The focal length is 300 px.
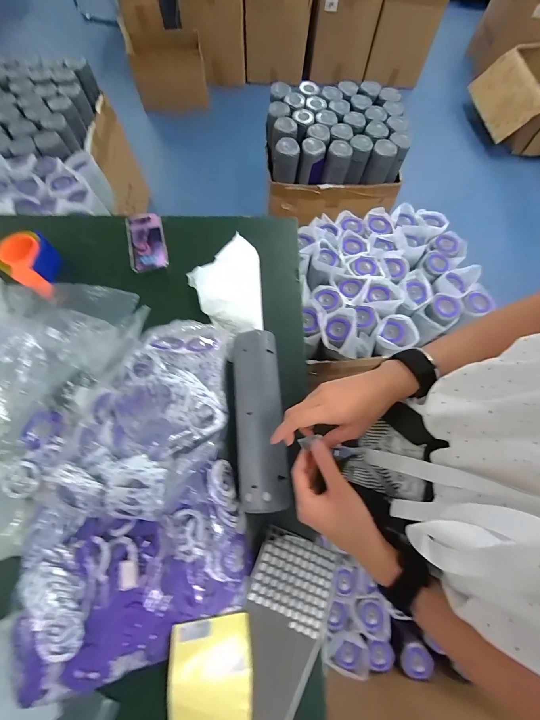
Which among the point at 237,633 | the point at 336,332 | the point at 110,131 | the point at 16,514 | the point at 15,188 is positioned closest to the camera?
the point at 237,633

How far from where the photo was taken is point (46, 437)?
0.55m

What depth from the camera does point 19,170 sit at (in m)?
0.93

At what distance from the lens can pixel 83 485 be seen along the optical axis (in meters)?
0.43

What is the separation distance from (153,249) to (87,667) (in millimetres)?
744

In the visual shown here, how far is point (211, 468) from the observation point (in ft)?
1.65

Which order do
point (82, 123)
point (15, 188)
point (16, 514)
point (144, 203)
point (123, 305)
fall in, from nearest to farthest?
point (16, 514)
point (123, 305)
point (15, 188)
point (82, 123)
point (144, 203)

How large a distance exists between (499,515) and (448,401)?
0.10 m

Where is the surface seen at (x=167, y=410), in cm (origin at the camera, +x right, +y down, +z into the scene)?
(-17.4, 8.5, 51.0)

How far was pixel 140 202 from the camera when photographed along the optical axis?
1.53 m

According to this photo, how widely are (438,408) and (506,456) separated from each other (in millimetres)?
69

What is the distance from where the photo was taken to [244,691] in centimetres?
40.9

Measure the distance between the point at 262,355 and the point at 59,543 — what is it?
434 millimetres

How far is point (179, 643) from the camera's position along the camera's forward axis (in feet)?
1.37

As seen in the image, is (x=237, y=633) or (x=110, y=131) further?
(x=110, y=131)

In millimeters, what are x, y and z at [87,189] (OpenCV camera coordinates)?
(-544, -508, 892)

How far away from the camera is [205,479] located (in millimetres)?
496

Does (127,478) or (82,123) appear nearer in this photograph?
(127,478)

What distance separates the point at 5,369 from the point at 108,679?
20.43 inches

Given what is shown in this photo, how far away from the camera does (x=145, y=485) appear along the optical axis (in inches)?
17.14

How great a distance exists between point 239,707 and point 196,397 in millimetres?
429

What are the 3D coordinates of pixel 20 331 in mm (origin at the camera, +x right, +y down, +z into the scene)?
(-482, -56, 580)

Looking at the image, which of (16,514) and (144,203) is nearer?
(16,514)
